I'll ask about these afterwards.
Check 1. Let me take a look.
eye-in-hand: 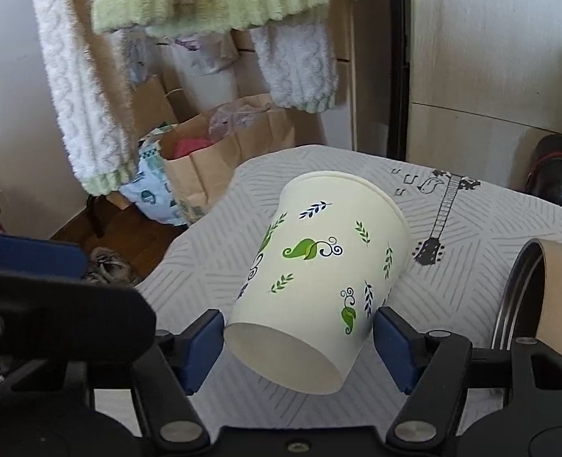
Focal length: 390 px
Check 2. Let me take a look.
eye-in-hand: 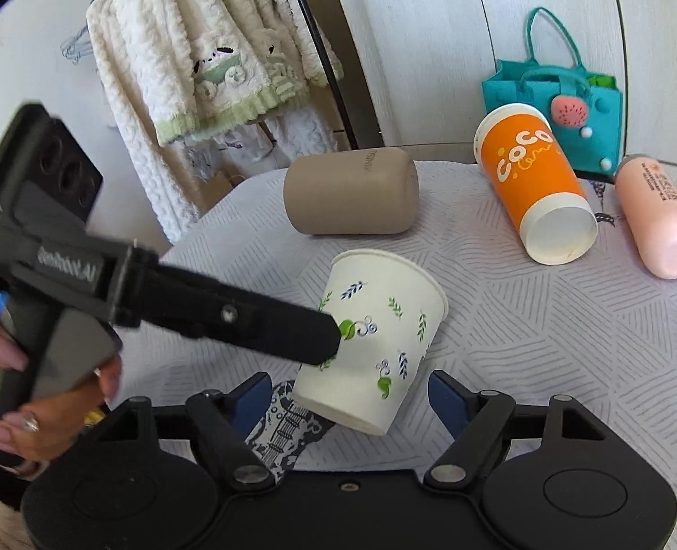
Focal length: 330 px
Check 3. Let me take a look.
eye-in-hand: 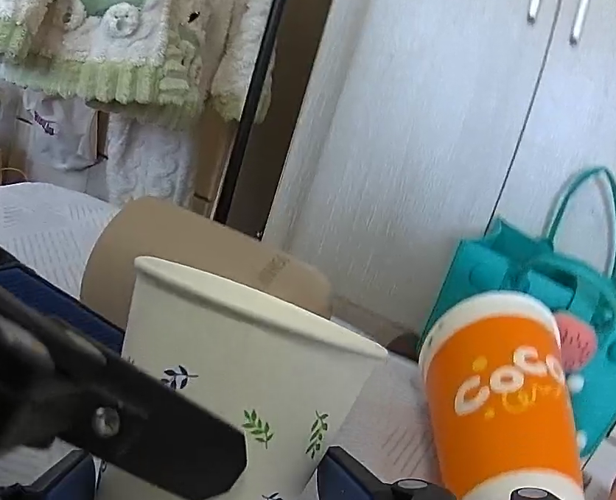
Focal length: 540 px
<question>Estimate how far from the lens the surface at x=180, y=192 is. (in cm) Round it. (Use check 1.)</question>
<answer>89cm.</answer>
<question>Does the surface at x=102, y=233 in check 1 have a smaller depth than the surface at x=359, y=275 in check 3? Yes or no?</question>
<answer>No.</answer>
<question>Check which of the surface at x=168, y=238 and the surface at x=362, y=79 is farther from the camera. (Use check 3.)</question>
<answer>The surface at x=362, y=79.</answer>
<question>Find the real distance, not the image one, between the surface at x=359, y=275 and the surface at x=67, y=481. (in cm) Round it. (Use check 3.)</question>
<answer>84cm.</answer>
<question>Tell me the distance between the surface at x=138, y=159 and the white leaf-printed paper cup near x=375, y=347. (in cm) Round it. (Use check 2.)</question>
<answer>94cm.</answer>
